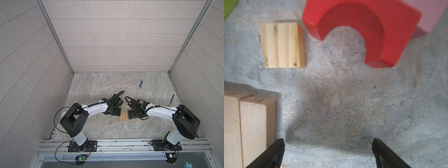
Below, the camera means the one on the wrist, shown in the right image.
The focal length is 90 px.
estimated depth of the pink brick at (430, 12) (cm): 7.1
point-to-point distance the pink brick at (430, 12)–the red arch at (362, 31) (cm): 4.2
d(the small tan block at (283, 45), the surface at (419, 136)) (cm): 15.0
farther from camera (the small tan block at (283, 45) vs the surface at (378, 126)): surface at (378, 126)
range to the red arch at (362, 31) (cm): 7.9
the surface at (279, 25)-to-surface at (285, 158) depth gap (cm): 3.1
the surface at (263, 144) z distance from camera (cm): 8.1
